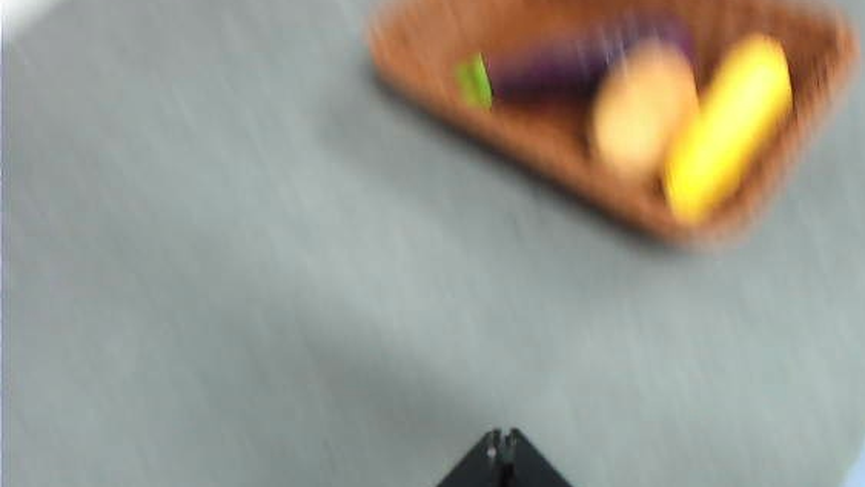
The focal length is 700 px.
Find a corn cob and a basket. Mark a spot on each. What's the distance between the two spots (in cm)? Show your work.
Corn cob: pixel (730, 123), depth ≈ 43.9 cm
Basket: pixel (446, 88), depth ≈ 47.7 cm
Difference across the image ≈ 18.5 cm
Depth difference = 47.7 - 43.9 = 3.8 cm
Straight-line distance = √(difference across the image² + depth difference²) = √(18.5² + 3.8²) = 18.9 cm
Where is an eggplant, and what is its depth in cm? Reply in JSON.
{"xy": [576, 57], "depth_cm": 49.4}
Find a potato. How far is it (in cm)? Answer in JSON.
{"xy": [642, 108], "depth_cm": 45.0}
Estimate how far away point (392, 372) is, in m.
0.444
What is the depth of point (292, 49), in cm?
58.5
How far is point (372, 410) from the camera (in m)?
0.434
